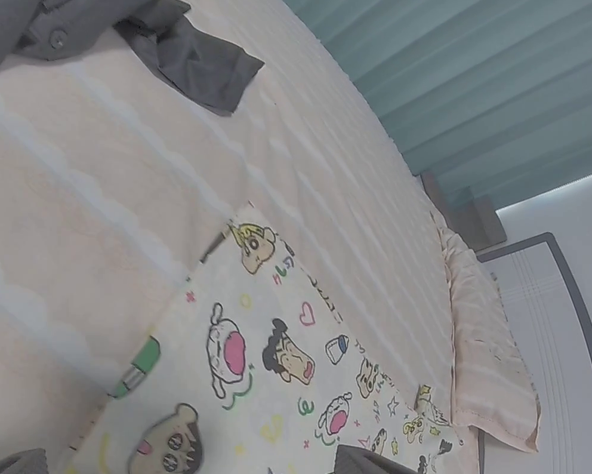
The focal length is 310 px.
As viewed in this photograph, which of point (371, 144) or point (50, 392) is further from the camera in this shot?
point (371, 144)

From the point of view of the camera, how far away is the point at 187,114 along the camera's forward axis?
26.1cm

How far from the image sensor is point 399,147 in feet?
5.043

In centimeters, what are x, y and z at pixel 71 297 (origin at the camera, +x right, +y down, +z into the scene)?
(-10.7, 2.6, 12.1)

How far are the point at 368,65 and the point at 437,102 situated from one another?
0.333 m

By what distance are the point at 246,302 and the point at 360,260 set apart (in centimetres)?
24.2

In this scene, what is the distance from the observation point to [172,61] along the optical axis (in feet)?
0.866

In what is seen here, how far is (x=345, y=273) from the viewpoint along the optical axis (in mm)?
376

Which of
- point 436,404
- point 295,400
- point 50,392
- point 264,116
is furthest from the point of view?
point 436,404

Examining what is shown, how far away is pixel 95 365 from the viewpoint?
117 millimetres

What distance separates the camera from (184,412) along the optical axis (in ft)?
0.468

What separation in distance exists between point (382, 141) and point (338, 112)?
36.2 cm

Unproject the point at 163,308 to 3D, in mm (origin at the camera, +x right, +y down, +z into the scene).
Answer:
(-74, 40, 162)

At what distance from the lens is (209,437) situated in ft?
0.487

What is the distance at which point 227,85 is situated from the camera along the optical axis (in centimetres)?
29.2

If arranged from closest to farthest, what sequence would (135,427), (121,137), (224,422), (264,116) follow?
(135,427)
(224,422)
(121,137)
(264,116)

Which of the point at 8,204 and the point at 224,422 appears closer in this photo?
the point at 8,204

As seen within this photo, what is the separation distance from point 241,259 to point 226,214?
0.127 ft

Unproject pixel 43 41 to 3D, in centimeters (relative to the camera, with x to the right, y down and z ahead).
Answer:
(-15.2, -14.5, 15.0)

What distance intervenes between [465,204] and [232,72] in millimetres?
1697

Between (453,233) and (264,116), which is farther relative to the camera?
(453,233)

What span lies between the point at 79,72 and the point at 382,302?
0.434 metres

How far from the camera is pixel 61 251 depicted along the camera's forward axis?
0.126 m
